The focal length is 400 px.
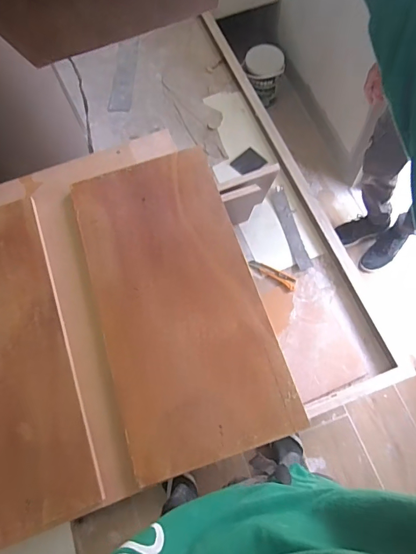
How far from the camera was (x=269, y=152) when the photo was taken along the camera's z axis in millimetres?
1310

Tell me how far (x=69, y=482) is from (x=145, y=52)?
145.9 centimetres

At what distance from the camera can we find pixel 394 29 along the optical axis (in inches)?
11.09

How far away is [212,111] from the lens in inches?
55.28

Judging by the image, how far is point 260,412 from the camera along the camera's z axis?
584mm

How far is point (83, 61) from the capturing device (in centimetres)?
135.7

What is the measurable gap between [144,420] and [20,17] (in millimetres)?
527

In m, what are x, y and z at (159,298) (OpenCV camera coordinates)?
(-0.078, 0.034, 0.653)

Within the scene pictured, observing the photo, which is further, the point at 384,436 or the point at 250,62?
the point at 250,62

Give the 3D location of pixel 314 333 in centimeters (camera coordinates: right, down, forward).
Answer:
(30.0, 15.9, 114.3)

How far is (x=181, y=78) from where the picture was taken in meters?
1.459

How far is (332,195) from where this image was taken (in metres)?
1.592

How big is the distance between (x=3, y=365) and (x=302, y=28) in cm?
154.2

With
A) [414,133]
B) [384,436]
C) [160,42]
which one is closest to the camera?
[414,133]

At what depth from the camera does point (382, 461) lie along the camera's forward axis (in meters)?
1.325

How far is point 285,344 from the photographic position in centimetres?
114.7

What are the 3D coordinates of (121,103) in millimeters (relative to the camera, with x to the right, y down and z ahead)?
(-305, -613, 1430)

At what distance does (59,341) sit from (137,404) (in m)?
0.159

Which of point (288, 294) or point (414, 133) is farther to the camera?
point (288, 294)

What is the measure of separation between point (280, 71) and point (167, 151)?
1044 mm

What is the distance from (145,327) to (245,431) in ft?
0.712

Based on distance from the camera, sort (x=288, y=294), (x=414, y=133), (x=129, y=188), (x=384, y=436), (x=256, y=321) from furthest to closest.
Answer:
1. (x=384, y=436)
2. (x=288, y=294)
3. (x=129, y=188)
4. (x=256, y=321)
5. (x=414, y=133)

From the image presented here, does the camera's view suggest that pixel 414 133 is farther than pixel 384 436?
No
